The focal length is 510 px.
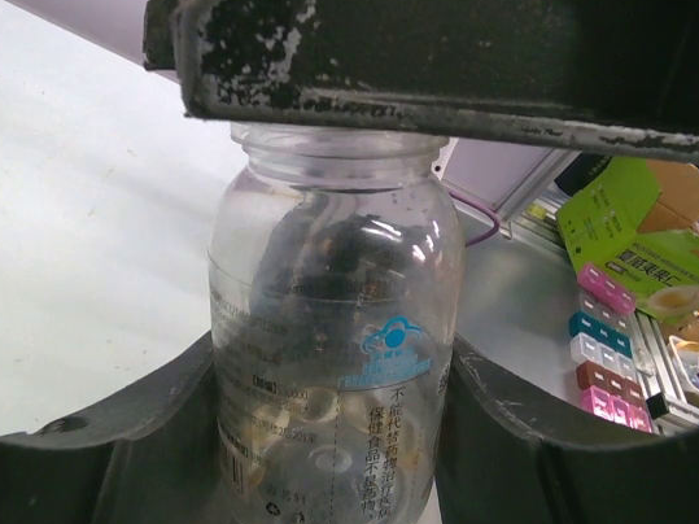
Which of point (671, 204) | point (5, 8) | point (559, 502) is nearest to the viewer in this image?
point (559, 502)

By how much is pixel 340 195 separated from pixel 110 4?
2.453 ft

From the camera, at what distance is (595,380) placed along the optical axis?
629 mm

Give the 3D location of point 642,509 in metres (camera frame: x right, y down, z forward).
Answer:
(0.026, 0.022, 0.045)

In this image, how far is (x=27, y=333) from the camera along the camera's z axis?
390 mm

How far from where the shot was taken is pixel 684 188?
2.766 feet

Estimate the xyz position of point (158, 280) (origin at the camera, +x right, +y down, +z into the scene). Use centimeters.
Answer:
(-17.9, 1.8, 47.2)

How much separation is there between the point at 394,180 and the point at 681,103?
0.048 m

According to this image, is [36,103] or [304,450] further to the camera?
[36,103]

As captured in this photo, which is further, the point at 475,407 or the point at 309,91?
the point at 475,407

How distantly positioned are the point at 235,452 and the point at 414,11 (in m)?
0.086

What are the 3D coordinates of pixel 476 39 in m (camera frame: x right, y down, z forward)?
(0.018, -0.032, 0.072)

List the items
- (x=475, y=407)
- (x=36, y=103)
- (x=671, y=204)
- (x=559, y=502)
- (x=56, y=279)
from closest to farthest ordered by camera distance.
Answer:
(x=559, y=502) → (x=475, y=407) → (x=56, y=279) → (x=36, y=103) → (x=671, y=204)

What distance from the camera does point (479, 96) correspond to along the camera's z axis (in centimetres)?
7.6

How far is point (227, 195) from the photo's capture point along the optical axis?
4.02 inches

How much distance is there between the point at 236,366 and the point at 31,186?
481 millimetres

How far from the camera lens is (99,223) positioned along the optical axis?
0.482 meters

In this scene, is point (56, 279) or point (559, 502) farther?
point (56, 279)

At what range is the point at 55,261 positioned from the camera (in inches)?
17.25

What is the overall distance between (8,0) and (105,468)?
789mm

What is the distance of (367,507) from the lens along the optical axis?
10.0 centimetres

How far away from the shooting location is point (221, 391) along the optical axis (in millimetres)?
104

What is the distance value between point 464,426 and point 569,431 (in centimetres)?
2.4
